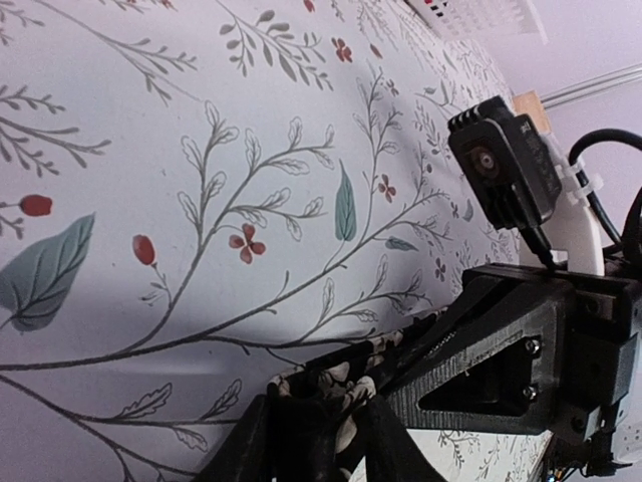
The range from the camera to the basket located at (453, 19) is 26.3 cm.
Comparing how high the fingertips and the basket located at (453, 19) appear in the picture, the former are lower.
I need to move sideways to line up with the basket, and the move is 12.8 cm to the right.
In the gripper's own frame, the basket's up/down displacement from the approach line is 15.9 cm up.
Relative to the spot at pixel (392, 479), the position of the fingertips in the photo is higher.
